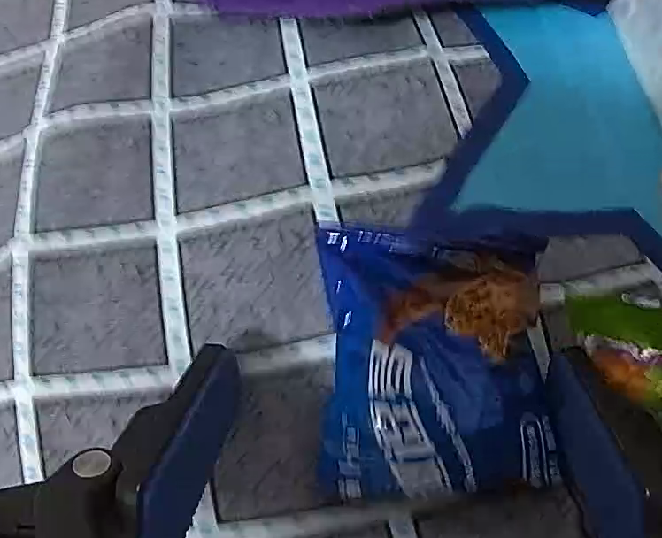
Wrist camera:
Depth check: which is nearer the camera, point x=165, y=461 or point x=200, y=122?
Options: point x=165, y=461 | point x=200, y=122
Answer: point x=165, y=461
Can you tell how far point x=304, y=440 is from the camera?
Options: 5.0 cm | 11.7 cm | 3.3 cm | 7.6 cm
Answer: 11.7 cm
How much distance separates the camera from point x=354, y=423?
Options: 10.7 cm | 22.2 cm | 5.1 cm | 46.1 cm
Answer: 10.7 cm
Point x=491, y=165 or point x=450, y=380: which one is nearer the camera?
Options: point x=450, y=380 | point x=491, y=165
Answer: point x=450, y=380
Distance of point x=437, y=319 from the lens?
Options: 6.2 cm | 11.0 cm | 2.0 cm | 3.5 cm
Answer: 11.0 cm
